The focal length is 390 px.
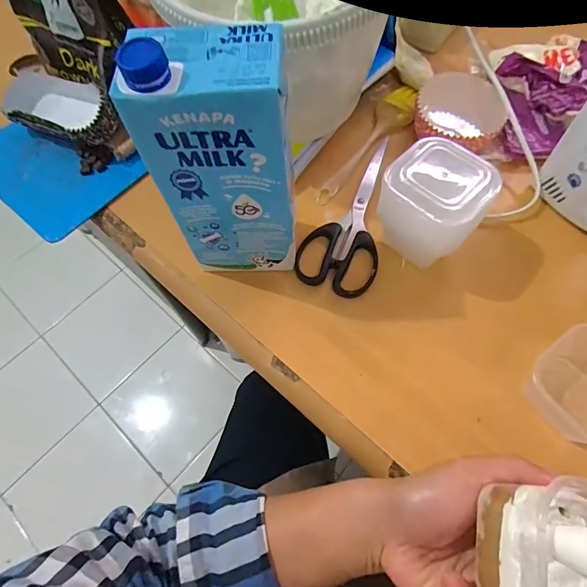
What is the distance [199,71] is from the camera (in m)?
0.213

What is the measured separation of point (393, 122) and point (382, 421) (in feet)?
1.078

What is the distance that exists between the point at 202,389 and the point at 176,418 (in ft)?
0.373

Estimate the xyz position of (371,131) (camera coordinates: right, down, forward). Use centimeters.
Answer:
(9.0, -18.7, 44.9)

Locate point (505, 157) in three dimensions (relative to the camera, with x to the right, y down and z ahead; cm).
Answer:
(22.7, -14.5, 41.6)

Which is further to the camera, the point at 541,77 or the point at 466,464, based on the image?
the point at 541,77

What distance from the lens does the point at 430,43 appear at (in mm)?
496

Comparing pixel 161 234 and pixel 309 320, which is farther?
pixel 161 234

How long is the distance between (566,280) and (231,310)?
1.032ft

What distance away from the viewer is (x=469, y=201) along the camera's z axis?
309 mm

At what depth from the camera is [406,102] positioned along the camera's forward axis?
0.450m

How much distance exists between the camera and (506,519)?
189mm

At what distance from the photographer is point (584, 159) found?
0.334 metres

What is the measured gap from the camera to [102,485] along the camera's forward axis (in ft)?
3.548

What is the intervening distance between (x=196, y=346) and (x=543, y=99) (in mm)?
1017

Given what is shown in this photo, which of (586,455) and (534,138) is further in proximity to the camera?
(534,138)

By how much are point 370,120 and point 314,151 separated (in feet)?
0.281

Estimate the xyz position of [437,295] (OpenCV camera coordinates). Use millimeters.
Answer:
(134, 2, 363)

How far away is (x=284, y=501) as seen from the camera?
0.918ft

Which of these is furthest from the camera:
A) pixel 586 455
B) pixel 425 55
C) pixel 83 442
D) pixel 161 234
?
pixel 83 442

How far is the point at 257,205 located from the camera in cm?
29.0

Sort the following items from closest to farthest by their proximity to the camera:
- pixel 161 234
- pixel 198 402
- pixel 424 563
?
pixel 424 563, pixel 161 234, pixel 198 402

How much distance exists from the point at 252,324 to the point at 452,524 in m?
0.214
